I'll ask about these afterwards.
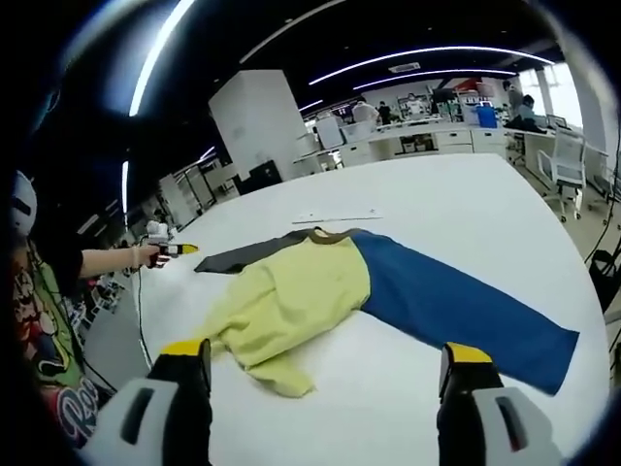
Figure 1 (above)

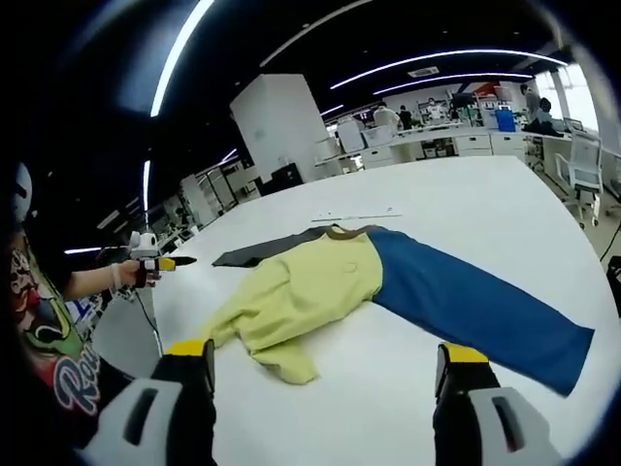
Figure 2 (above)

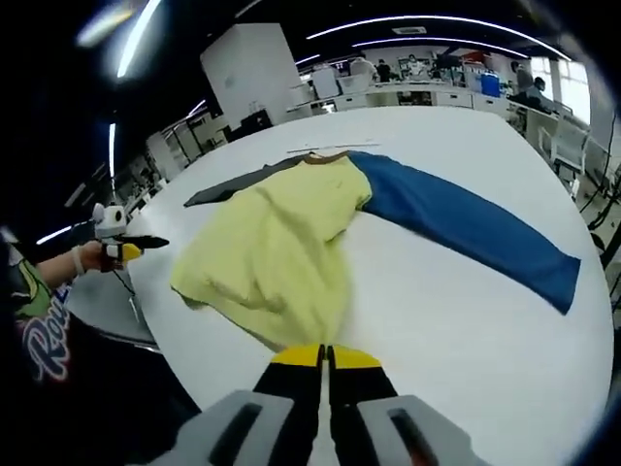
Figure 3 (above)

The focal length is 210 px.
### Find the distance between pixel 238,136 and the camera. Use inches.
99.7

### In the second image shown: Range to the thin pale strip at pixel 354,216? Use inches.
21.7

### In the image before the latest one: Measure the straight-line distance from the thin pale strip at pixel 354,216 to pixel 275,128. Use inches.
108.4

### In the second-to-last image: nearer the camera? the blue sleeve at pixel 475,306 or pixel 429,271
blue sleeve at pixel 475,306

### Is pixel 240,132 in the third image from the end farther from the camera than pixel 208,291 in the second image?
Yes.

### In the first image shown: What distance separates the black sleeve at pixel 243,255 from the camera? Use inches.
22.1

